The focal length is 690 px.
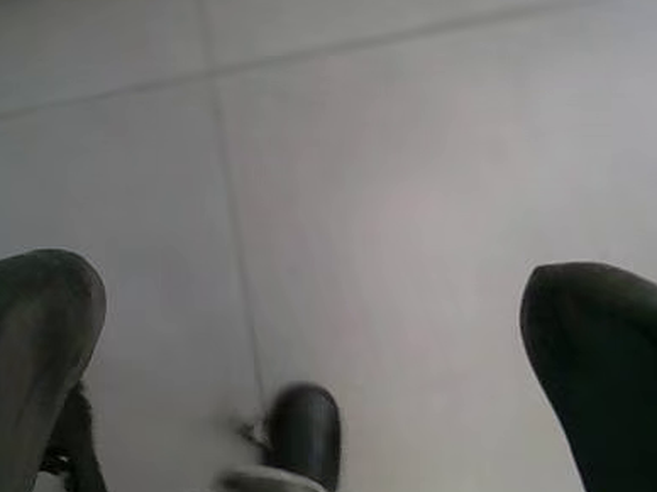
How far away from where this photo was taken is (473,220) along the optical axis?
2.074 ft

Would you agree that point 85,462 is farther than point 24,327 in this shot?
Yes

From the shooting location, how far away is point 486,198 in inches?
24.91

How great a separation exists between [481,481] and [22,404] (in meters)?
0.616

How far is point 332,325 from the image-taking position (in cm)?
63.4

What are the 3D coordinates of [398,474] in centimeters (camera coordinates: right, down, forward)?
(6.2, 20.7, 63.5)

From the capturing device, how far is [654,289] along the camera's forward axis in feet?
0.277

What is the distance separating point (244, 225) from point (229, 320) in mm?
90

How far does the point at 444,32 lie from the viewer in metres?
0.633

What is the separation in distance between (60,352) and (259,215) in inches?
21.78

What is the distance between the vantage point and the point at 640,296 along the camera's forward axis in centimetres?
8.3

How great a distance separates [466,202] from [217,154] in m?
0.231

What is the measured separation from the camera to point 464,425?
0.634 meters

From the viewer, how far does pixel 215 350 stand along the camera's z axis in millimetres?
634

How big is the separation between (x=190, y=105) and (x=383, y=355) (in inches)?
11.56

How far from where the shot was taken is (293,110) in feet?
2.072

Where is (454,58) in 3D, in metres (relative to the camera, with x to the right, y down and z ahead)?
(0.113, -0.170, 0.634)

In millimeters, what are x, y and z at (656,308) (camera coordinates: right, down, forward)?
(36, 7, 80)

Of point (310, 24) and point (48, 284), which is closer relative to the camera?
point (48, 284)

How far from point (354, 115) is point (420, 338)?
0.212 meters
